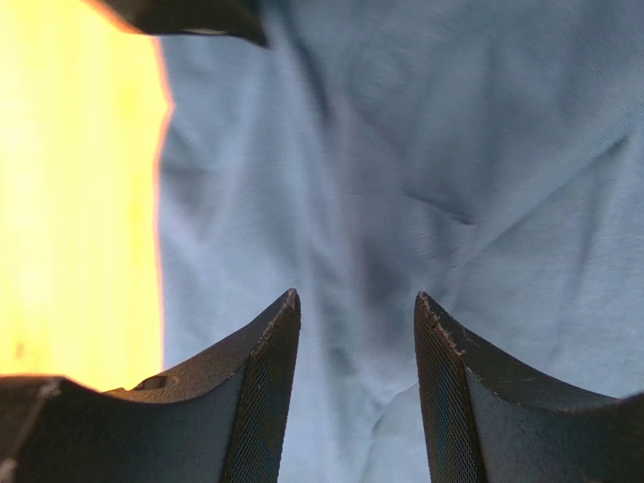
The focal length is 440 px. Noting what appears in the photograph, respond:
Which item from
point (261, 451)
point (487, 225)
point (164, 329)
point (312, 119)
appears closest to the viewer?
point (261, 451)

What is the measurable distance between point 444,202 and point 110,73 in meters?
0.194

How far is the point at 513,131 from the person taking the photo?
14.8cm

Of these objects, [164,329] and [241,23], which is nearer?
[241,23]

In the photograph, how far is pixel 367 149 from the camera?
0.178 metres

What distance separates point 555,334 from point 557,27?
107 mm

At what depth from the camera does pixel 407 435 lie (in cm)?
20.4

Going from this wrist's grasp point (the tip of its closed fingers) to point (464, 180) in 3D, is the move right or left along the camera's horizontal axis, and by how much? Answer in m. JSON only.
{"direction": "right", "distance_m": 0.042}

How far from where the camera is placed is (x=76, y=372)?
34.7 cm

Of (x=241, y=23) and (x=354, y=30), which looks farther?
(x=354, y=30)

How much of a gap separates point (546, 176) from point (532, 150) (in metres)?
0.010

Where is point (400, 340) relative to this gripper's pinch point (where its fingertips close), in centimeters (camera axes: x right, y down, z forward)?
(2.4, 2.4, 4.4)

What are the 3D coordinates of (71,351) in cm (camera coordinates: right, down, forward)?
(-18.8, 8.3, 34.2)

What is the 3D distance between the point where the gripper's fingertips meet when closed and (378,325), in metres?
0.053

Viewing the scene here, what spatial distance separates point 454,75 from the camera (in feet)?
0.503

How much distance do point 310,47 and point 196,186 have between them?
95 mm

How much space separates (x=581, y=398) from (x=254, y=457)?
5.9 cm

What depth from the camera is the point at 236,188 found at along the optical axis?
21.9cm

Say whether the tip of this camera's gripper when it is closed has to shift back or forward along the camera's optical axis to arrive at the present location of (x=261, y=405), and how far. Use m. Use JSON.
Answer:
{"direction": "back", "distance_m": 0.060}

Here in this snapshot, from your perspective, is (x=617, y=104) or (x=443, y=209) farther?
(x=443, y=209)

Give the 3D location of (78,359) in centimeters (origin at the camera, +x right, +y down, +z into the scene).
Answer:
(-18.2, 8.9, 34.0)

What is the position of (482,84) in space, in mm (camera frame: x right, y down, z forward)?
(57, -55, 149)

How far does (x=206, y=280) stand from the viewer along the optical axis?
9.72 inches

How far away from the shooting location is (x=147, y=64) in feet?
0.749

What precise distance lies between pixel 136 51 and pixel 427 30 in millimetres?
154

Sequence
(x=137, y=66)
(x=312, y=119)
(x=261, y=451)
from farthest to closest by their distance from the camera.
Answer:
(x=137, y=66) > (x=312, y=119) > (x=261, y=451)

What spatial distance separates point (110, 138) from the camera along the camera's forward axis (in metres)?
0.257
